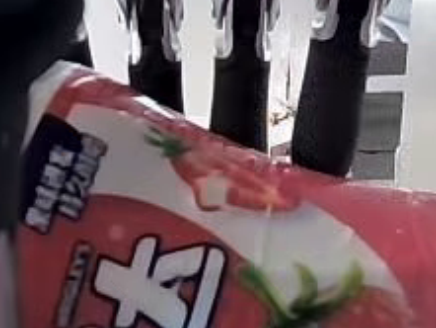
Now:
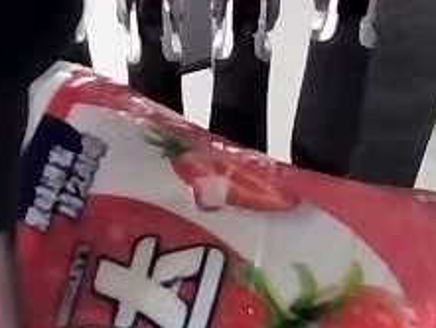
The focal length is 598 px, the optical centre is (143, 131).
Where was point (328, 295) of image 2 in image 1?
moved
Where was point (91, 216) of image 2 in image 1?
moved
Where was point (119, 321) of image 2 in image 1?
moved
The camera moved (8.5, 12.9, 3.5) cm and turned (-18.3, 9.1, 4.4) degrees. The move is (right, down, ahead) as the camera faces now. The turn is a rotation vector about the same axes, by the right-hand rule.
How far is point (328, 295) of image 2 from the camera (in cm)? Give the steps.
Match in image 1: it moved, so can't triangulate
Depth by eye ≈ 9.6 cm
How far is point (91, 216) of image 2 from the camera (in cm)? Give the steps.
Match in image 1: it moved, so can't triangulate
Depth by eye ≈ 9.6 cm
